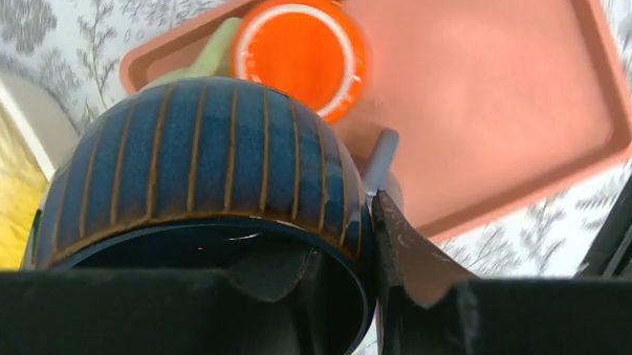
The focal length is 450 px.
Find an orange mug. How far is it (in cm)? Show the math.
Pixel: (300, 47)
Edges: (263, 2), (365, 52)
Apparent span = √((365 − 263)² + (52 − 2)²) = 114 px
True span ≈ 6.7 cm
Distance = focal length × true span / apparent span = 450 × 6.7 / 114 = 26.4 cm
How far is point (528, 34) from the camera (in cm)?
33.9
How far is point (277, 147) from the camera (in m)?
0.101
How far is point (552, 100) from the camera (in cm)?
34.5
